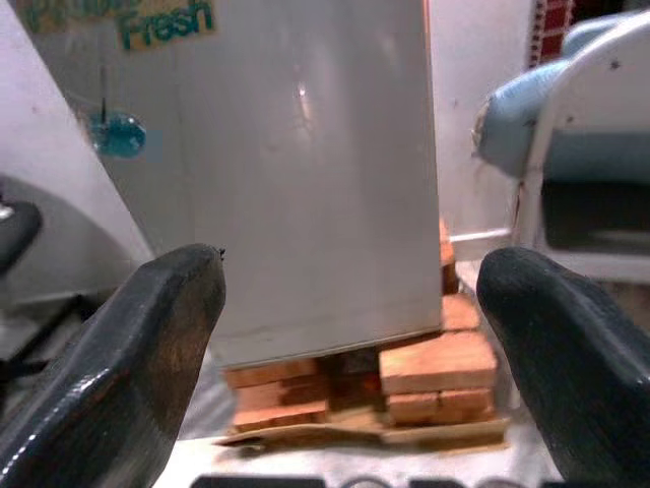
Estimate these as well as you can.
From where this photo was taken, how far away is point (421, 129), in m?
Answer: approx. 0.558 m
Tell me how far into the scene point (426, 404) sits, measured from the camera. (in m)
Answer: approx. 0.775 m
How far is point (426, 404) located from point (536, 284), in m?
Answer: approx. 0.771 m
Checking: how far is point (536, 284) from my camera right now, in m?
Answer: approx. 0.077 m
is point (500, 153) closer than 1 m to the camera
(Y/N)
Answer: Y
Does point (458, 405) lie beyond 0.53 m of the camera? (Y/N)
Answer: Y
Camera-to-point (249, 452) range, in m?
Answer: approx. 0.860 m
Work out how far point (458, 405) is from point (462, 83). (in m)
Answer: approx. 0.677 m
